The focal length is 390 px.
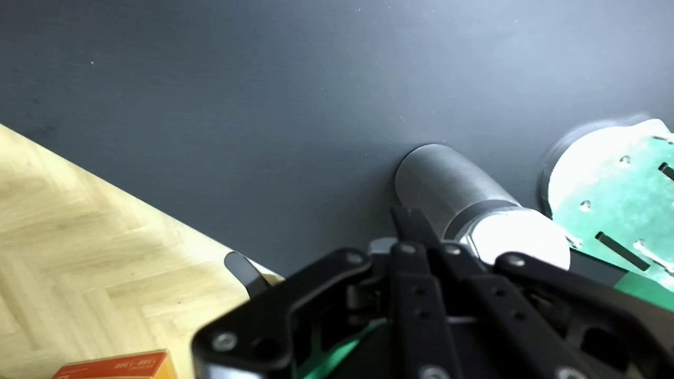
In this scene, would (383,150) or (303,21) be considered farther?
(383,150)

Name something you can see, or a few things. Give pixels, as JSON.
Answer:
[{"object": "orange box", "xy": [116, 366]}]

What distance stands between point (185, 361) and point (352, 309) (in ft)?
0.188

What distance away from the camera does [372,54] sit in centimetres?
46.1

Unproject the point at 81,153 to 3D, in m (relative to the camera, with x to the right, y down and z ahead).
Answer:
(-0.326, -0.048, 0.492)

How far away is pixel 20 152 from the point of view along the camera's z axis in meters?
1.244

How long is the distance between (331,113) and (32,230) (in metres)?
1.367

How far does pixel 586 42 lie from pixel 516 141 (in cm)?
13.6

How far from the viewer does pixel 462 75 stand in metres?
0.471

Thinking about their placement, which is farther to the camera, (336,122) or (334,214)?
(334,214)

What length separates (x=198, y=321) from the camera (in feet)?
4.746

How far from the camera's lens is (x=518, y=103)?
0.482 meters

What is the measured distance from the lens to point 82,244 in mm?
1346

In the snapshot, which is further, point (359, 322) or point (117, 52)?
point (117, 52)

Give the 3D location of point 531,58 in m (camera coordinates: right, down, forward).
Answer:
(0.231, -0.161, 0.466)

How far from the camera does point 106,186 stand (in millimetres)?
1278

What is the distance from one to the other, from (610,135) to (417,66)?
255mm

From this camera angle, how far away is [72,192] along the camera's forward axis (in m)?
1.286
